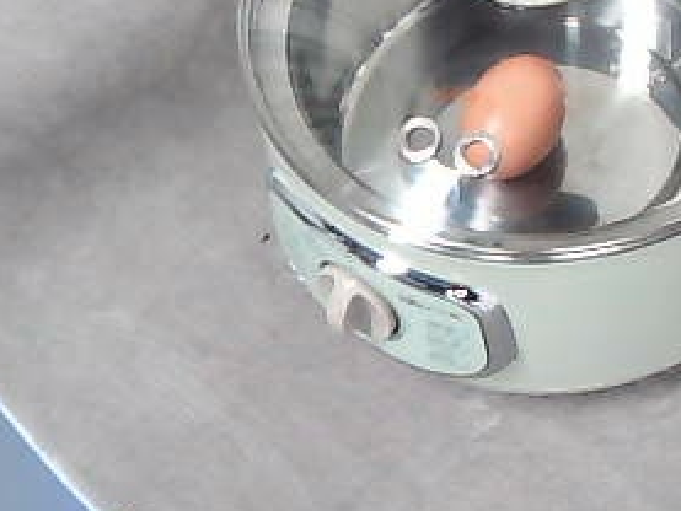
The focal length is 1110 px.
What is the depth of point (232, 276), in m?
0.56
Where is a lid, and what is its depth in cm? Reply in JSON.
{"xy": [537, 35], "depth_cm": 53.6}
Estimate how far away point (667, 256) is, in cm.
38.9
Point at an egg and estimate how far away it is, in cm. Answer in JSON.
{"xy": [515, 101], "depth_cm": 45.8}
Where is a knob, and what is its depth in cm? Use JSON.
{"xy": [352, 305], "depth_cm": 43.1}
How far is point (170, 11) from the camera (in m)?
0.63
